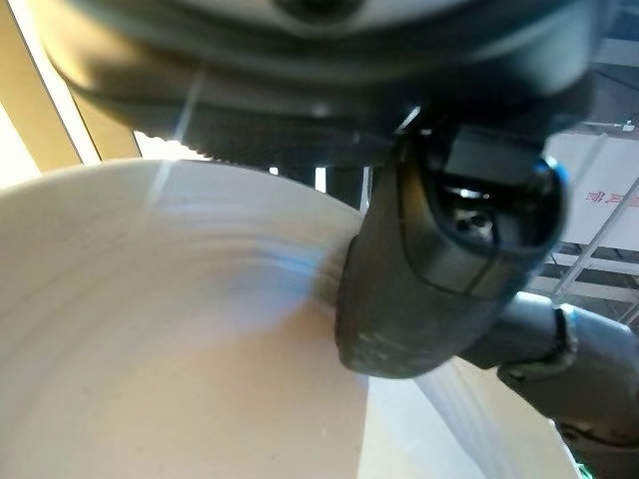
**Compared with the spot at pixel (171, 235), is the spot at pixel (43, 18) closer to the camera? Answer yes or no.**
yes

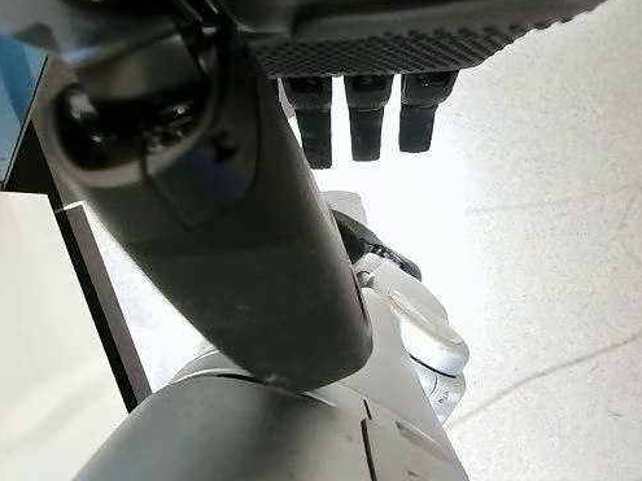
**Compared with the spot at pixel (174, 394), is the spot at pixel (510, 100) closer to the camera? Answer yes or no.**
no

